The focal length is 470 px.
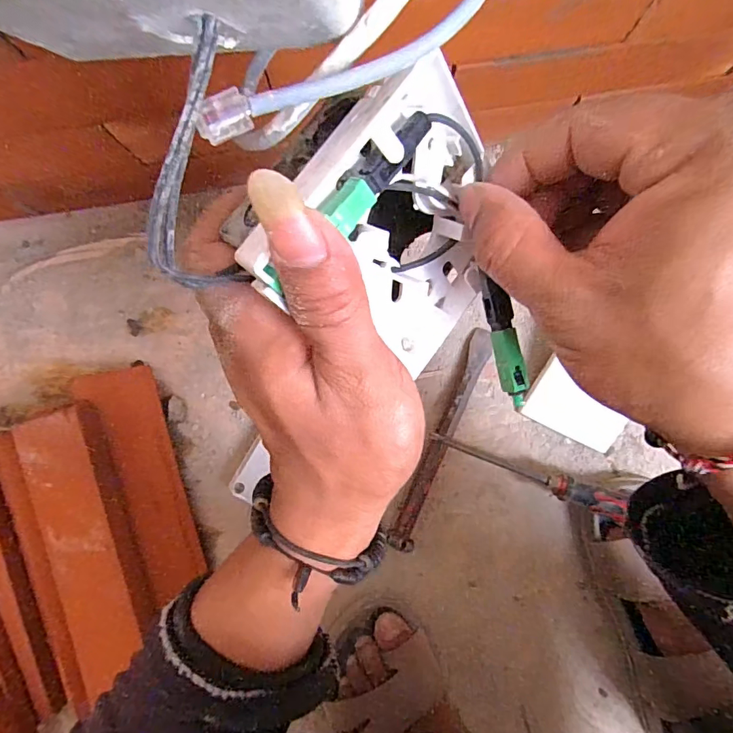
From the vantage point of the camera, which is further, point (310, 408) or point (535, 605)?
point (535, 605)

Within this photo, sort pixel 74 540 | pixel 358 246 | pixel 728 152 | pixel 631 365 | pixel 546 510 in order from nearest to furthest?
pixel 728 152 → pixel 631 365 → pixel 358 246 → pixel 74 540 → pixel 546 510

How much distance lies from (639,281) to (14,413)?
19.45 inches

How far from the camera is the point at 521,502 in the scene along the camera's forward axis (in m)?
0.425

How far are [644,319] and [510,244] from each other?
4.5 centimetres

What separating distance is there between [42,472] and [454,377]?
1.109 ft

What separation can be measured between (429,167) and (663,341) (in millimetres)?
97

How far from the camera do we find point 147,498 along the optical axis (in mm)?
382

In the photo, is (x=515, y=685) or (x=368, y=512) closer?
(x=368, y=512)

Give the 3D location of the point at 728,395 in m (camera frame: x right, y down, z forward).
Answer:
(0.094, 0.008, 0.122)

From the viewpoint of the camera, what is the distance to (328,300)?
0.132m

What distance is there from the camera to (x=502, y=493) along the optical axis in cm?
42.6

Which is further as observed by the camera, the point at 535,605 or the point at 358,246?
the point at 535,605

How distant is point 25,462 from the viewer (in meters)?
0.363

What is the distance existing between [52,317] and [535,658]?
0.536 meters

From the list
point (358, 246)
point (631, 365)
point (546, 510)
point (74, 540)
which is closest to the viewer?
point (631, 365)

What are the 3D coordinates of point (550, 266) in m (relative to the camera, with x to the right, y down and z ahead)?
(0.055, -0.030, 0.141)

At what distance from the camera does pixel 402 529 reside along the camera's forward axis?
15.89 inches

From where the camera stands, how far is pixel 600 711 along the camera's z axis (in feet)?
1.398

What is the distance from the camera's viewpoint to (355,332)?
13.9 cm

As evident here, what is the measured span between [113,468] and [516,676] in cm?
39.6

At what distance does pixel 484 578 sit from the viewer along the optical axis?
0.427 meters

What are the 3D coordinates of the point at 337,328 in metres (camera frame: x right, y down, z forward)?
(-0.008, -0.011, 0.136)
